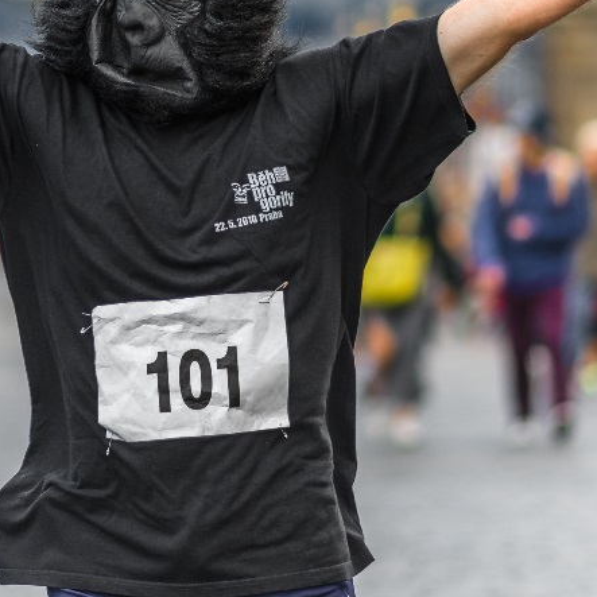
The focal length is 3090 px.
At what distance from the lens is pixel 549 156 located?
15.9 meters

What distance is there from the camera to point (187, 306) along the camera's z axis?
3.71 meters

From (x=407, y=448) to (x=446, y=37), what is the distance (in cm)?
1159

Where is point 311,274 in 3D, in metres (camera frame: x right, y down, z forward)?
(0.02, -0.03, 3.80)

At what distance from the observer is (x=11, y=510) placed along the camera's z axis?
151 inches

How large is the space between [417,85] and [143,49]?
0.35m

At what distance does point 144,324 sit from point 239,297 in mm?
118

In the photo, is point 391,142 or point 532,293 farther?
point 532,293

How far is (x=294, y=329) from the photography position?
377 cm

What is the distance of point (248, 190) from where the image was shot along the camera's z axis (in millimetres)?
3739

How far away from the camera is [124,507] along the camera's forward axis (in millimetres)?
3744

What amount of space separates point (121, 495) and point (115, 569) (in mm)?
91

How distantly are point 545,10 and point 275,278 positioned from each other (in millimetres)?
469

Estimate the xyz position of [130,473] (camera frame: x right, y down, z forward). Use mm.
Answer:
(-204, 212, 3731)

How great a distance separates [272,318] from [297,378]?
0.27ft

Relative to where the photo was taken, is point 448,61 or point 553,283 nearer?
point 448,61

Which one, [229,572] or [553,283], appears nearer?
[229,572]

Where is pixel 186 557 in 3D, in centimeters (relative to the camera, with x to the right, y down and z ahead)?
(-13, 31, 370)

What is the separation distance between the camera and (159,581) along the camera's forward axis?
3.71 m

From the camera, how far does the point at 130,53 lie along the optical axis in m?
3.78

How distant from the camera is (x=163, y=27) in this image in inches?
149
